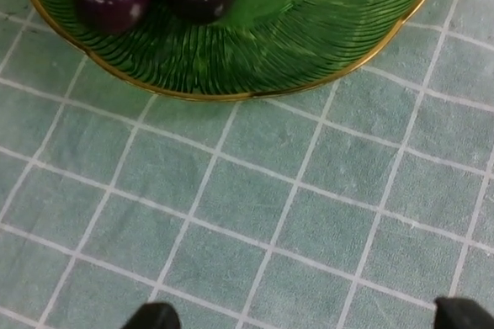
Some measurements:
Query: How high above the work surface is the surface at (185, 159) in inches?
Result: 0.0 inches
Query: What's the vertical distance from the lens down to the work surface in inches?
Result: 15.4 inches
